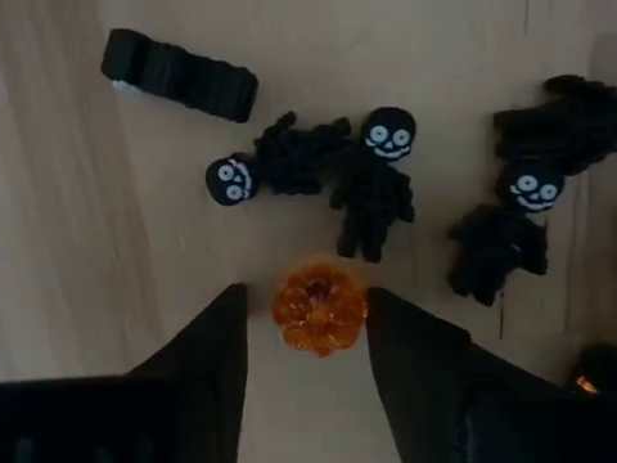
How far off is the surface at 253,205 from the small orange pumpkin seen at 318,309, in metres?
0.029
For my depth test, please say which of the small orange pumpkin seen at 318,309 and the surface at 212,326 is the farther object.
small orange pumpkin seen at 318,309
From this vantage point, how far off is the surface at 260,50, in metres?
0.092
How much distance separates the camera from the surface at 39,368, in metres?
0.113
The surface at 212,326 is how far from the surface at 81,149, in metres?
0.057
